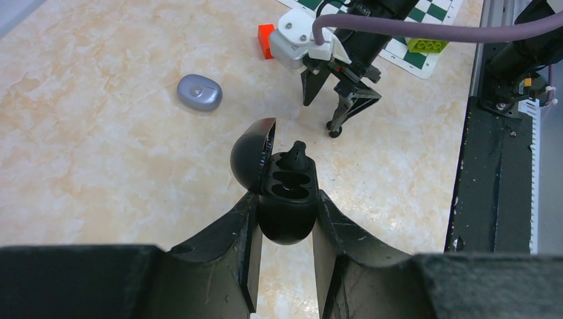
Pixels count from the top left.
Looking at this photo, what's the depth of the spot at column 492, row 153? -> roughly 46.3 centimeters
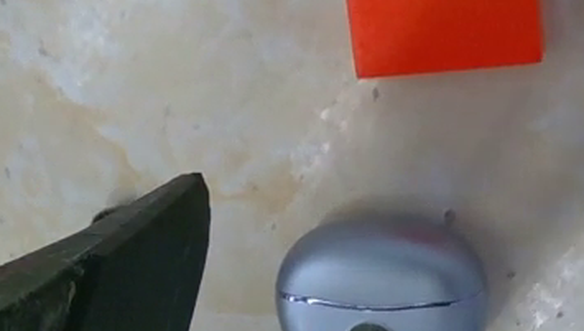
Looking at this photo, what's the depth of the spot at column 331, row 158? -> roughly 22.7 centimeters
